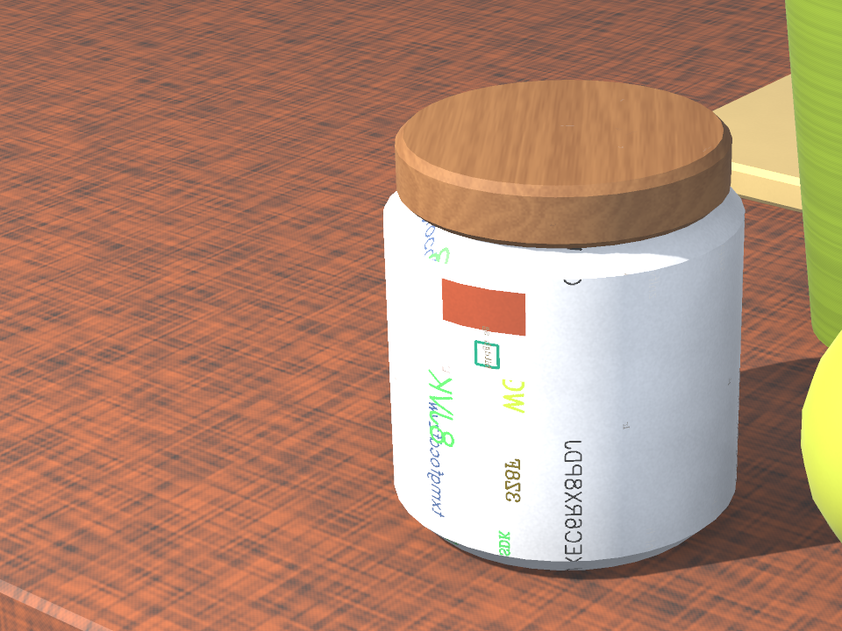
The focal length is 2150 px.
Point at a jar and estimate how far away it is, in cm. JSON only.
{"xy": [564, 321], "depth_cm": 47.7}
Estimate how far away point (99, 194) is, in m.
0.752
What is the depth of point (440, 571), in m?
0.511
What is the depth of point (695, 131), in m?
0.499
